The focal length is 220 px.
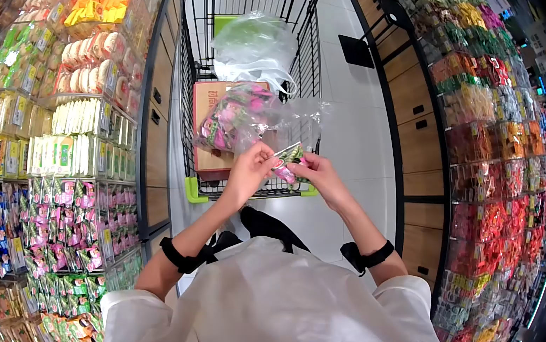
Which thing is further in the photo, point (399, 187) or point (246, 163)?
point (399, 187)

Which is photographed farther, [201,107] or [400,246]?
[400,246]

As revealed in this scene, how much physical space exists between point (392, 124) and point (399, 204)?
2.419 ft

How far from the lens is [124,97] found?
0.580 meters

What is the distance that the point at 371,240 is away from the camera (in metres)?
0.333

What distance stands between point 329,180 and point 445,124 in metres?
1.514

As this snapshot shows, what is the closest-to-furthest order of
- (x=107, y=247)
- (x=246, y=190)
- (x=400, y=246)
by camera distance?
1. (x=246, y=190)
2. (x=107, y=247)
3. (x=400, y=246)

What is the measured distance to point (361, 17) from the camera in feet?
6.550

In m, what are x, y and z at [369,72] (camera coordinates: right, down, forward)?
(1.002, -0.989, 1.884)

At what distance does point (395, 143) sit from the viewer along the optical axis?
178.6cm

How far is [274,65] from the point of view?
0.914 metres

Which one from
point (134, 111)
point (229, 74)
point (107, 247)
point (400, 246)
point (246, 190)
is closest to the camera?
point (246, 190)

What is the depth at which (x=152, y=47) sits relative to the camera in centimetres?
77.1

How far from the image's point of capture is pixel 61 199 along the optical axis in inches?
13.04

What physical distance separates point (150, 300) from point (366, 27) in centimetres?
289.3

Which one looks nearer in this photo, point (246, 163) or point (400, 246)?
point (246, 163)

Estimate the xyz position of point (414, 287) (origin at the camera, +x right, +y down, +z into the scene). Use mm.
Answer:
(219, 172, 240)

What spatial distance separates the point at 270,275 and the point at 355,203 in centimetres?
17.9

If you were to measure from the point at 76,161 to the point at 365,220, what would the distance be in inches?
25.91

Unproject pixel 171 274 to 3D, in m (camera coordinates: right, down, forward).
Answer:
(-0.162, 0.170, 0.297)

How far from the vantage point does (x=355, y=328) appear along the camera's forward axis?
176 mm

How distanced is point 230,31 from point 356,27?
209.2 cm

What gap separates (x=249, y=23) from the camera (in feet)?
2.412
